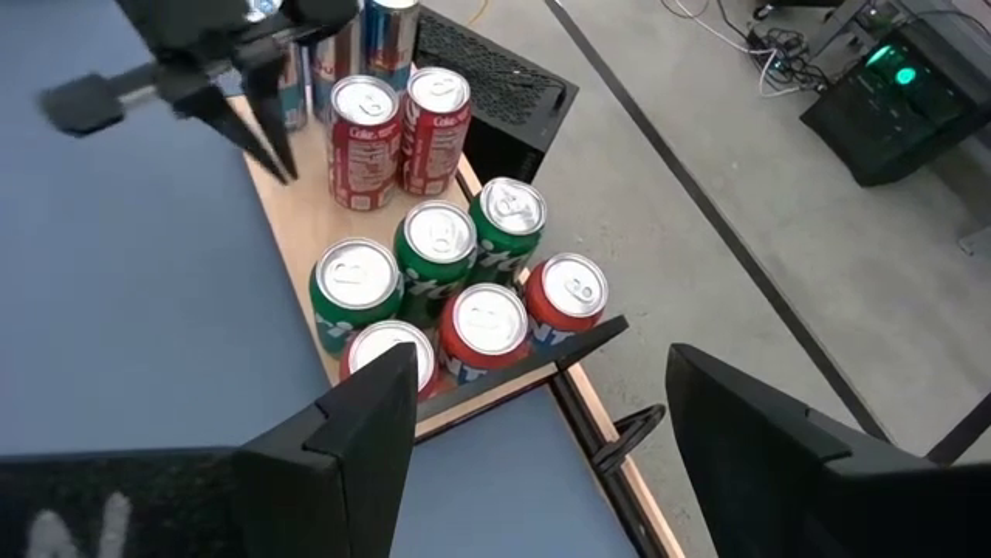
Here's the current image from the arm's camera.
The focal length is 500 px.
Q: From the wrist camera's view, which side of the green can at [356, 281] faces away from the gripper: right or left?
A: left
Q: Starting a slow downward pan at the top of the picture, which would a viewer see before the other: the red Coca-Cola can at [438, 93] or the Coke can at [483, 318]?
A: the red Coca-Cola can
